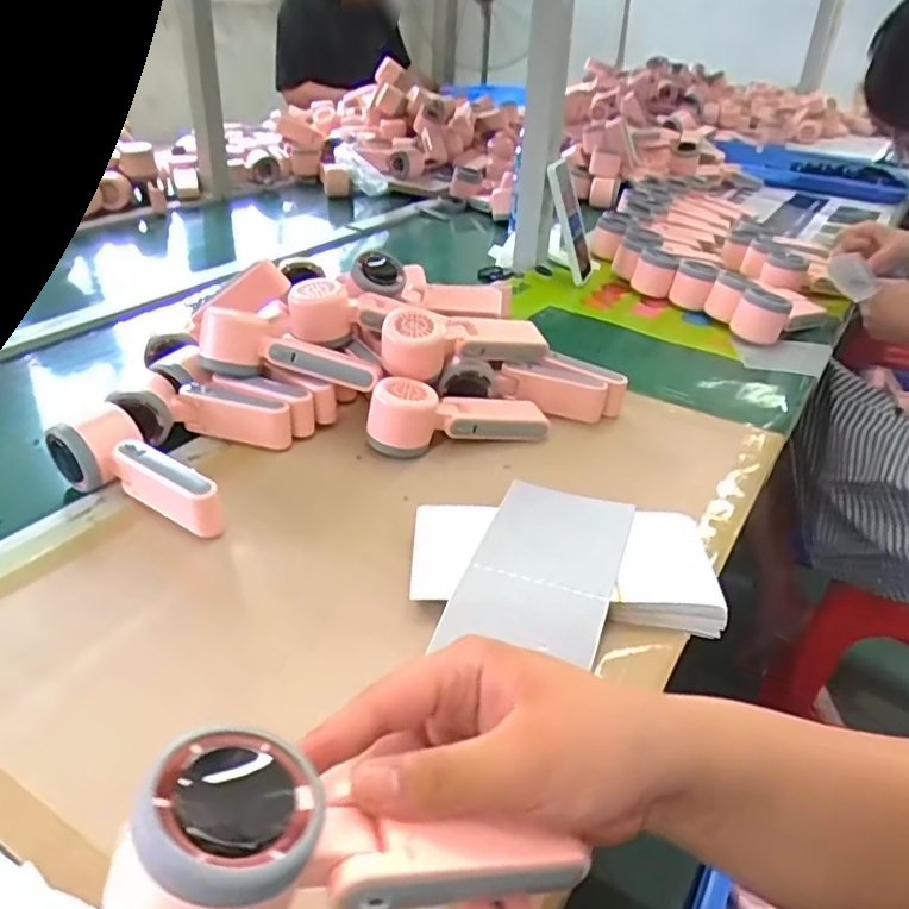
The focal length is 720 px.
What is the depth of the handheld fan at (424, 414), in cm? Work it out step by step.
Opposite edges: (369, 405), (544, 438)
True size ~ 16.2 cm
Size in the image = sqrt((544 - 369)**2 + (438 - 405)**2) = 178 px
Distance from the camera = focal length * true size / size in the image = 720 * 16.2 / 178 = 65.5 cm
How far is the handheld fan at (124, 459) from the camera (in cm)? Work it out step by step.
Opposite edges: (68, 422), (213, 537)
True size ~ 14.1 cm
Size in the image = sqrt((213 - 68)**2 + (537 - 422)**2) = 185 px
Distance from the camera = focal length * true size / size in the image = 720 * 14.1 / 185 = 54.9 cm
